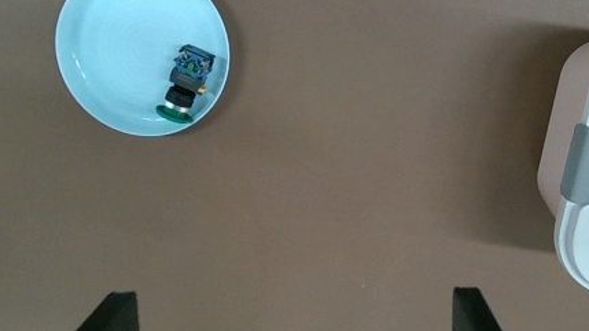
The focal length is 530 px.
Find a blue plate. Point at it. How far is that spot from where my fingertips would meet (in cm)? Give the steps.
Where the fingertips would meet: at (299, 297), depth ≈ 16.4 cm
Blue plate: at (131, 14), depth ≈ 56.2 cm
Ahead = object depth - fingertip depth = 56.2 - 16.4 = 39.8 cm
Right of the fingertips ≈ -20.3 cm
Down from the fingertips ≈ -14.9 cm
Distance = √(ahead² + right² + down²) = √(39.8² + (-20.3)² + (-14.9)²) = 47.1 cm
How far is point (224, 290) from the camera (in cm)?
63.9
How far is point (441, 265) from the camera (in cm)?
62.3
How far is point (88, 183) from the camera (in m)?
0.61
